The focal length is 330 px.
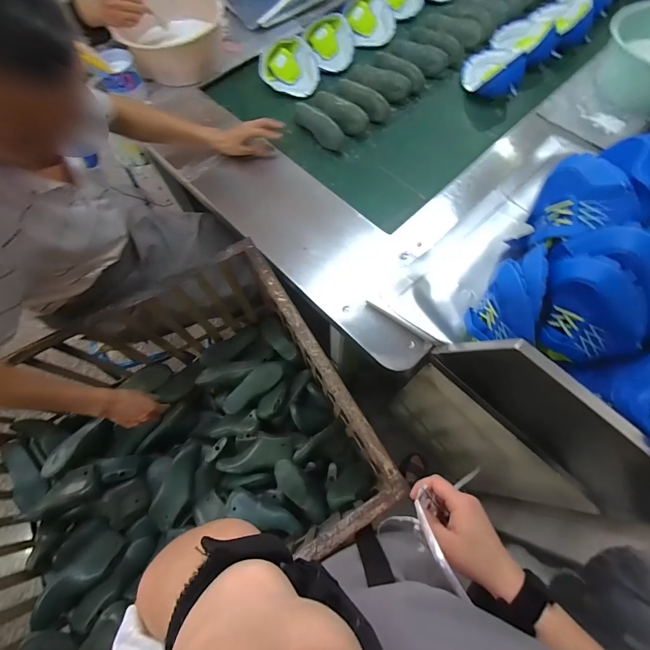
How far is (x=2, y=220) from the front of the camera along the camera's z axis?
50.3cm

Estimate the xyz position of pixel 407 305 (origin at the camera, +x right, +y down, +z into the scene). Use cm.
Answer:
(17.2, -4.1, 69.8)

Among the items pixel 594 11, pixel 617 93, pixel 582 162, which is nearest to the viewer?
pixel 582 162

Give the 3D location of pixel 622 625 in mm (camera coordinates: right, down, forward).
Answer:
(407, 411, 455)

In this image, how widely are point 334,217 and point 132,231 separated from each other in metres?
0.500

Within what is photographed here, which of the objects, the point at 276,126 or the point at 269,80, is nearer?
the point at 276,126

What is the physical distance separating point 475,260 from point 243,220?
1.797ft

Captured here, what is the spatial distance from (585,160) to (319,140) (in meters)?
0.647

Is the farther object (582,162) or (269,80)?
(269,80)

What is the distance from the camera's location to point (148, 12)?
0.951 metres

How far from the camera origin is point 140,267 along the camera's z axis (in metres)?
0.829

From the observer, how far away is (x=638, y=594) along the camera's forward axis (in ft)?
1.560

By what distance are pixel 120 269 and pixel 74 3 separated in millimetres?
762

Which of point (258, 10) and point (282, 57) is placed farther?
point (258, 10)

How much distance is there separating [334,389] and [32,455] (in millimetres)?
852

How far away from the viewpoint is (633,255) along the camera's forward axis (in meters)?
0.416

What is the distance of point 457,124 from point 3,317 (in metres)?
1.167

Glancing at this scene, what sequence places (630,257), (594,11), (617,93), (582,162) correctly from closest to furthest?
(630,257), (582,162), (617,93), (594,11)

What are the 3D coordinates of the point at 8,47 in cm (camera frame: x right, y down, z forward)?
(-32.8, -28.8, 34.5)

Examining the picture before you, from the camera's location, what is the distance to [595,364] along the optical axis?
1.687 ft

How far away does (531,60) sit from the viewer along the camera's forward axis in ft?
3.408

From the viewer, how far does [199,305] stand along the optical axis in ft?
2.896

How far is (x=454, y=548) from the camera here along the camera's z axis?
34.6 cm
